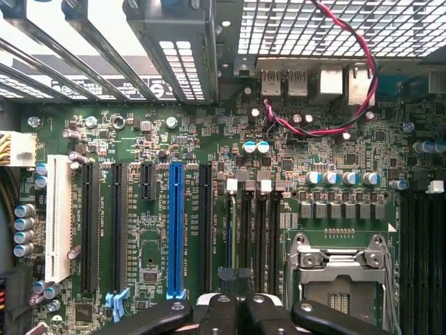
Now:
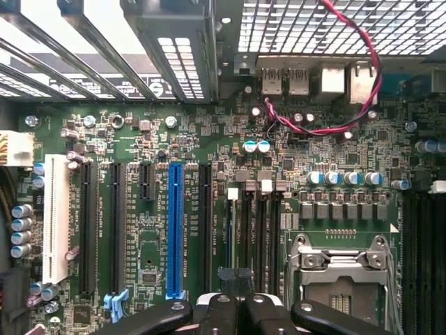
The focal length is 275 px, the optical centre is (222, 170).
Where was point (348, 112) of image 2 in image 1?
[346, 113]
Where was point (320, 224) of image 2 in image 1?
[319, 223]
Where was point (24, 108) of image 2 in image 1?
[27, 109]
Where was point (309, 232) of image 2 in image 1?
[307, 232]
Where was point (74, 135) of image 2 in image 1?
[76, 136]
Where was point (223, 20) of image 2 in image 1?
[223, 23]
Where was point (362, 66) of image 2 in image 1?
[360, 68]
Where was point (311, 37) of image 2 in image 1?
[310, 39]
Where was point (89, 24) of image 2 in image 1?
[92, 27]
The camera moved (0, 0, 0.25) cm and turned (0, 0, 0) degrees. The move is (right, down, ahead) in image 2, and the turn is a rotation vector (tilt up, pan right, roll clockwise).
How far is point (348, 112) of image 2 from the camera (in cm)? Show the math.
Match in image 1: (346, 113)
Lens distortion: small
Without the rotation = (346, 113) rotated by (0, 0, 0) degrees = (346, 113)
Shift in x = 346 - 348 = -2 px, too small to triangulate
Depth by eye: about 18.9 cm
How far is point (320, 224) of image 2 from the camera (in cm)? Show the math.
Match in image 1: (319, 223)
Lens distortion: small
Without the rotation = (319, 223) rotated by (0, 0, 0) degrees = (319, 223)
Shift in x = 319 - 320 = -1 px, too small to triangulate
Depth by eye: about 19.4 cm
